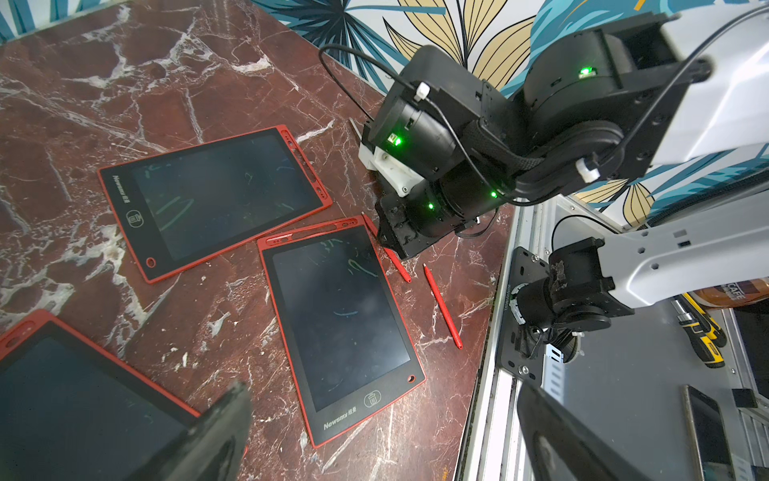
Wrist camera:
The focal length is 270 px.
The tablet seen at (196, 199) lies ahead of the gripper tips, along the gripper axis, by 25 centimetres.
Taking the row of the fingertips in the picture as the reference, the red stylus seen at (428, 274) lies above it.
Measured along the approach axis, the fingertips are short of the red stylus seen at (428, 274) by 27 centimetres.
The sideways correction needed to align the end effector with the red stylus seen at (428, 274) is 7 centimetres right.
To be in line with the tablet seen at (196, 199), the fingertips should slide 23 centimetres left.
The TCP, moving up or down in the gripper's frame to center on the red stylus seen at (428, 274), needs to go 13 centimetres down.
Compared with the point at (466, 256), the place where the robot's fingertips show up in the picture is lower.
